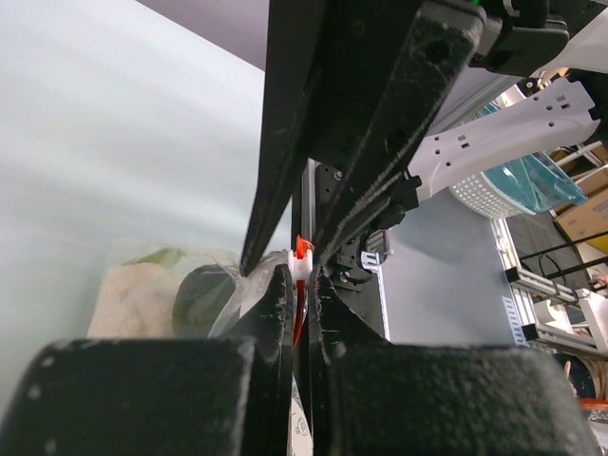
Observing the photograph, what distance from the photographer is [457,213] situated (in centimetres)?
79.4

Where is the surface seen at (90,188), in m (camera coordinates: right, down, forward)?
(-0.217, -0.043, 0.369)

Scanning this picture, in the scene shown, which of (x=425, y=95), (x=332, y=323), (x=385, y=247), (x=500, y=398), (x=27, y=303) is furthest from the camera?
(x=385, y=247)

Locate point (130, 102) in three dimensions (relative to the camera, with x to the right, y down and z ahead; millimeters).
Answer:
(-212, -155, 442)

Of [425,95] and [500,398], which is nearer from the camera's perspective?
[500,398]

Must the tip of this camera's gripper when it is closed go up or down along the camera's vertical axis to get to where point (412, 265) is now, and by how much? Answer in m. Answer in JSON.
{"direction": "down", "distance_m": 0.040}

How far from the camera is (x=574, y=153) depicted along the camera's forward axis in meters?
3.539

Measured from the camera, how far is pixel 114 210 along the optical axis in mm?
373

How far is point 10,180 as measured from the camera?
33.2 cm

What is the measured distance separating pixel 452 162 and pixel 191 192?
0.300 metres

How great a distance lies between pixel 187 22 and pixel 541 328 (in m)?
0.855

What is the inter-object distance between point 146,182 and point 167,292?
13.7 centimetres

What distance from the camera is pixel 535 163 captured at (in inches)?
28.62

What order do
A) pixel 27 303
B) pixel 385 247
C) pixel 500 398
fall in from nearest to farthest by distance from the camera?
pixel 500 398 < pixel 27 303 < pixel 385 247

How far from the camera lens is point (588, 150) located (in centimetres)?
350.4

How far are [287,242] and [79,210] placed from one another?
0.238 meters

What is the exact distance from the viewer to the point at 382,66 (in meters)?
0.127

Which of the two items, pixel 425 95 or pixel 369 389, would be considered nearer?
pixel 369 389

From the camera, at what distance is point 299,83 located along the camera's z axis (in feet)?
0.434

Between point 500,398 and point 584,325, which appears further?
point 584,325

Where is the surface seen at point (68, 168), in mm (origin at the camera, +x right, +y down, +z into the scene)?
(-237, -62, 365)

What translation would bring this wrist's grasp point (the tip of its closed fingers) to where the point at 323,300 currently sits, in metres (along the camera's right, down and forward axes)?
(0.006, 0.002, -0.044)

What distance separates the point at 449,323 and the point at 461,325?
0.098ft

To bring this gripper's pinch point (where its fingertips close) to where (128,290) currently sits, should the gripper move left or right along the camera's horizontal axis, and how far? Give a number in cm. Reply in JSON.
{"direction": "left", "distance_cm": 15.7}

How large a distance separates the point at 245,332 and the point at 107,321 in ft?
0.928

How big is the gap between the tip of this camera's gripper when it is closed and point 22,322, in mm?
271

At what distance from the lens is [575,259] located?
3.402 metres
